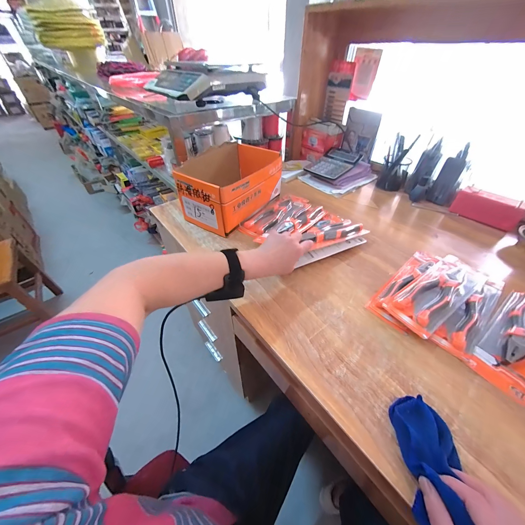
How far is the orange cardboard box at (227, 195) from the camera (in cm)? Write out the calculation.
Edge pixels: (172, 174), (281, 174)
Actual size: about 32.3 cm
Size in pixels = 281 - 172 = 109 px
Focal length: about 230 px
Distance from the camera = focal length * actual size / size in pixels = 230 * 32.3 / 109 = 68.2 cm
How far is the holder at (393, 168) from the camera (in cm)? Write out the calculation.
Edge pixels: (417, 136), (397, 191)
Actual size: about 20.2 cm
Size in pixels = sqrt((417 - 397)^2 + (191 - 136)^2) = 59 px
Distance from the camera = focal length * actual size / size in pixels = 230 * 20.2 / 59 = 78.7 cm
